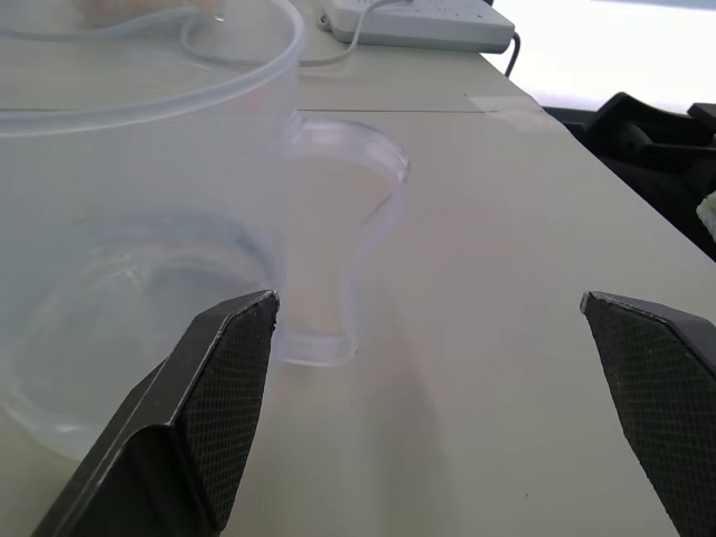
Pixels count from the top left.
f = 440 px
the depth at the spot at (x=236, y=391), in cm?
7.3 cm

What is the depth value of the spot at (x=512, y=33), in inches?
18.9 in

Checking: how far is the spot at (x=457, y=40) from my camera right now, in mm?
453 mm

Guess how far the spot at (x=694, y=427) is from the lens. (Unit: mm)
65 mm

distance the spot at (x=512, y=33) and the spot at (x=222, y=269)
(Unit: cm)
46.2 cm

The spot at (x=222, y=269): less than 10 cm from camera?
no

